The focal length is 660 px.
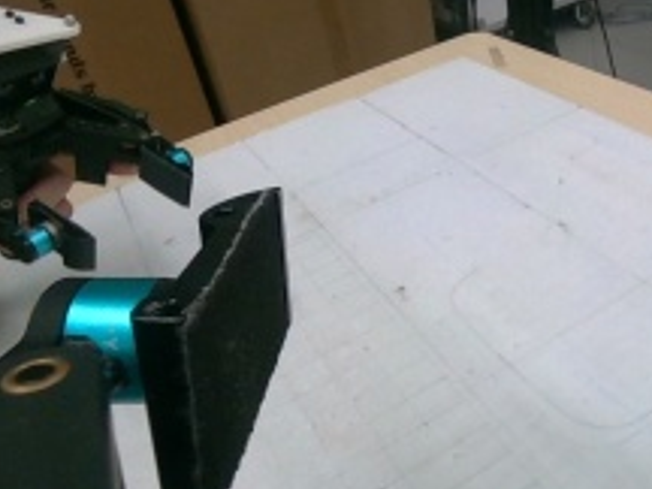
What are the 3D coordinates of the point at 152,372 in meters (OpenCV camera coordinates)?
(-0.018, 0.013, 0.072)

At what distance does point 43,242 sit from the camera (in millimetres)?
346

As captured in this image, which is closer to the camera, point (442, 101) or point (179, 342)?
point (179, 342)

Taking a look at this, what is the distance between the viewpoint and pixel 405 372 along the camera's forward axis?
0.363 metres

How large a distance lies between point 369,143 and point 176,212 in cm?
17.8

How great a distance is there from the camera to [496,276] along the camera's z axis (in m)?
0.406

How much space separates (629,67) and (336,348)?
6.787ft

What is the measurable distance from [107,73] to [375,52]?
0.816m

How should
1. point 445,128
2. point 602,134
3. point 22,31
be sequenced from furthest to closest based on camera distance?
point 445,128, point 602,134, point 22,31

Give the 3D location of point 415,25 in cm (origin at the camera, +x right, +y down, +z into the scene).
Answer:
(30.0, -73.3, 214.1)

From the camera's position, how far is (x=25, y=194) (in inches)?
16.17

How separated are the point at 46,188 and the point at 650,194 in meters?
0.393

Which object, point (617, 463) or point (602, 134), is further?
point (602, 134)

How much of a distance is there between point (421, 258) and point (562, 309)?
10.6 cm

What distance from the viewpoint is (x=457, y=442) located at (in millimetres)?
319

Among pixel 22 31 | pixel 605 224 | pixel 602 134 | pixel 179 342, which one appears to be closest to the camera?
pixel 179 342

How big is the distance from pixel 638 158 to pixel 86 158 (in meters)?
0.384

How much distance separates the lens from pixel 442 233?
45.8cm

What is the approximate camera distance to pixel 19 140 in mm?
384

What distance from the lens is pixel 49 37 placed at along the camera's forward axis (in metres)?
0.363

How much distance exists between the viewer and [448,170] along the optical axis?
0.523 metres

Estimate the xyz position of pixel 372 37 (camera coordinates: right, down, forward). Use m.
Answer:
(0.155, -0.674, 2.102)

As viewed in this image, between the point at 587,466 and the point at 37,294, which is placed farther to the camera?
the point at 37,294
